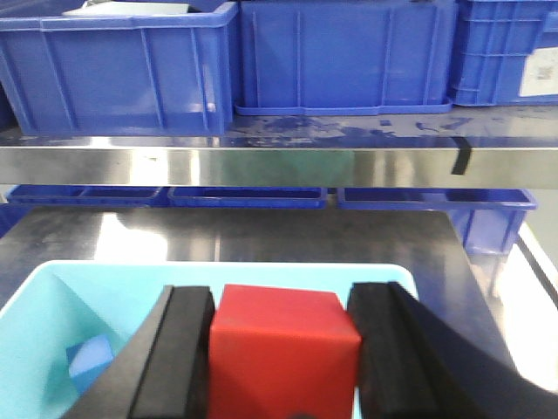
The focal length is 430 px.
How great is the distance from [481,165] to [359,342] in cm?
52.3

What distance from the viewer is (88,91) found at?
2.029ft

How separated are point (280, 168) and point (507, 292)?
827mm

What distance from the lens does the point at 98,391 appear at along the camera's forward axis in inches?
3.02

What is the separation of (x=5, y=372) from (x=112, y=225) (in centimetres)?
29.6

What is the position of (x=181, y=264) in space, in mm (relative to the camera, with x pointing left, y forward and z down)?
(85, 376, 61)

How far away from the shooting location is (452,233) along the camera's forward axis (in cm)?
56.8

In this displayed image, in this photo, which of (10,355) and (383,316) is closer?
(383,316)

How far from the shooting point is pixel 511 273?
114.1 cm

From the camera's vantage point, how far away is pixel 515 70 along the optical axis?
27.04 inches

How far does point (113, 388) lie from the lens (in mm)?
77

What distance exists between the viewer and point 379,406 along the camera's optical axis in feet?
0.25

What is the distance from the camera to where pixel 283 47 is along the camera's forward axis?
2.234 feet

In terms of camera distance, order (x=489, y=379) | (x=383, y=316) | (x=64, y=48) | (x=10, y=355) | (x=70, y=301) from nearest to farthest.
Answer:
(x=489, y=379) < (x=383, y=316) < (x=10, y=355) < (x=70, y=301) < (x=64, y=48)

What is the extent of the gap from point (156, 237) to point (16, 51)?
0.32m

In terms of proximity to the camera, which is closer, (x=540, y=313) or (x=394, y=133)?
(x=394, y=133)

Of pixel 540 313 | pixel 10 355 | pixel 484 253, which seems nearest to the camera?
pixel 10 355

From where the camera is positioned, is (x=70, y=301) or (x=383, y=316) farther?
(x=70, y=301)

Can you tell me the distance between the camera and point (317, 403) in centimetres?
10.1

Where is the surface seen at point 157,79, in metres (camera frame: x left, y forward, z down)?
(0.170, 0.604, -0.162)

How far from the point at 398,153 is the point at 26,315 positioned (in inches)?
17.34

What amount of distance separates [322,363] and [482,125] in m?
0.64

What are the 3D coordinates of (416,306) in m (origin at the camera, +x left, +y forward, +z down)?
(-0.032, 0.101, 0.026)
